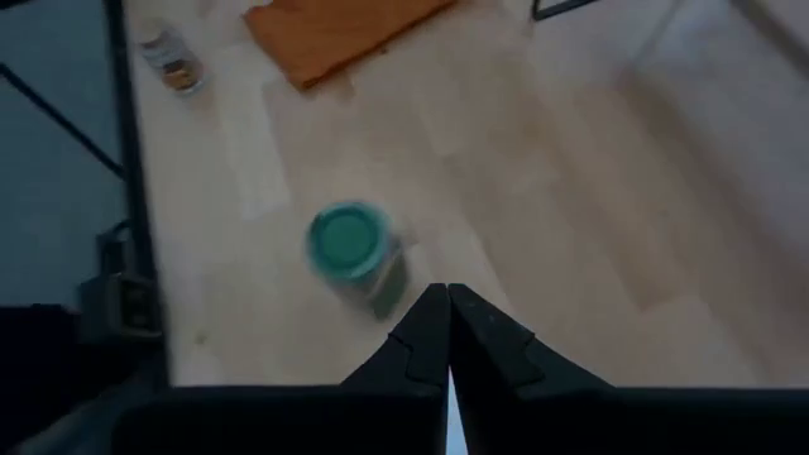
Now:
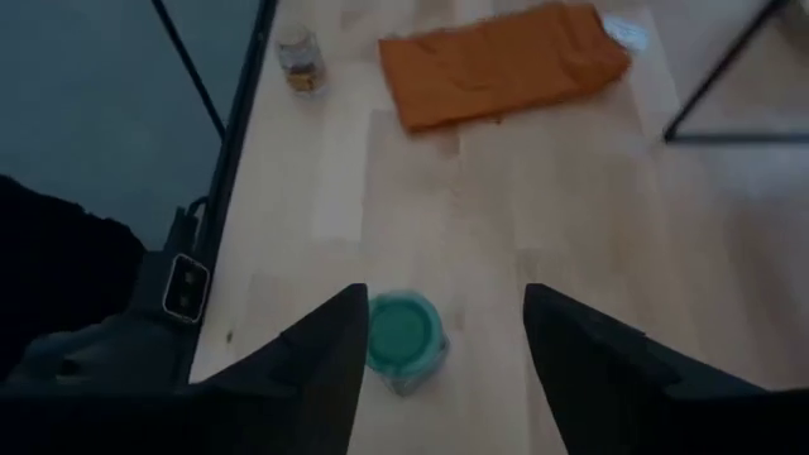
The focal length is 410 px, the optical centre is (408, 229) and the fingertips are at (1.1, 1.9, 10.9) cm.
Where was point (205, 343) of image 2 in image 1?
[176, 353]
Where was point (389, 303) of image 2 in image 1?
[331, 216]
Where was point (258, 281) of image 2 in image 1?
[207, 278]
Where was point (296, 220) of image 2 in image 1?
[223, 208]
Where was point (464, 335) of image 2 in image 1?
[421, 246]
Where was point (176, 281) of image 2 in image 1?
[123, 303]
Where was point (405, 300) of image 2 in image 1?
[344, 208]
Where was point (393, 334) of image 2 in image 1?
[342, 240]
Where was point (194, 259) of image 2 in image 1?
[132, 277]
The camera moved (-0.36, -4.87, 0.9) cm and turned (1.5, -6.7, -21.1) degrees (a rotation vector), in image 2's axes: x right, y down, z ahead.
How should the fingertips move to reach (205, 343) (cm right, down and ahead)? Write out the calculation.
Match in image 1: (176, 353)
Lens distortion: small
Without the rotation = (176, 353) rotated by (-1.5, 6.7, 21.1) degrees = (205, 278)
Shift in y = 278 - 343 = -65 px
Pixels from centre = 278 - 229 = 49 px
Depth = (focal length * move down - pixels from centre * move ahead) / shift = (410 * (-4.87) - 49 * 0.9) / (-65) = (-1996.7 - 44.1) / (-65) = -2040.8 / (-65) = 31.4 cm
Right of the camera: about -15.7 cm
Down from the camera: about 8.8 cm
Offset = (right, down, depth) - fingertips = (-15.7, 8.8, 31.4) - (1.1, 1.9, 10.9) = (-16.8, 6.9, 20.5) cm
Between the fingers? no
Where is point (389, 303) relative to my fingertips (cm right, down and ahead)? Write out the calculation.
Match in image 1: (331, 216)
Lens distortion: small
Without the rotation = (331, 216) rotated by (-1.5, 6.7, 21.1) degrees = (386, 209)
Shift in y = 209 - 303 = -94 px
Pixels from centre = 209 - 229 = -20 px
Depth = (focal length * move down - pixels from centre * move ahead) / shift = (410 * (-4.87) - (-20) * 0.9) / (-94) = (-1996.7 - (-18)) / (-94) = -1978.7 / (-94) = 21.1 cm
Right of the camera = (x - centre x) * depth / focal length = (389 - 408) * 21.1 / 410 = -1.0 cm
Down from the camera = (y - centre y) * depth / focal length = (303 - 229) * 21.1 / 410 = 3.8 cm
Offset = (right, down, depth) - fingertips = (-1.0, 3.8, 21.1) - (1.1, 1.9, 10.9) = (-2.1, 1.9, 10.2) cm
Between the fingers? no
